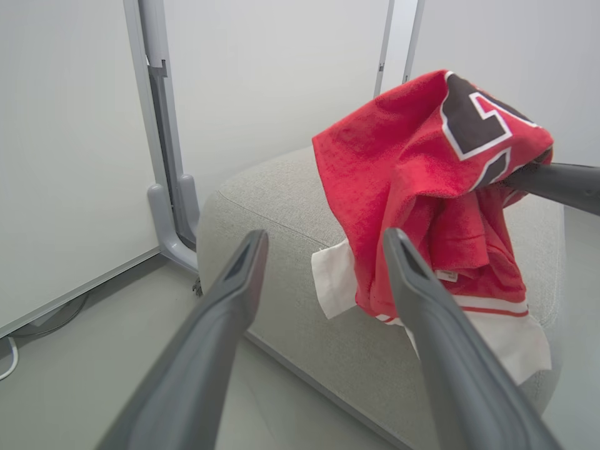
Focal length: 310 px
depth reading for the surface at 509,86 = 41.4 inches
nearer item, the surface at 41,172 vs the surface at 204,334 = the surface at 204,334
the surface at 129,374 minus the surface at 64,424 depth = 3.1 inches
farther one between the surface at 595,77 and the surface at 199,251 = the surface at 595,77
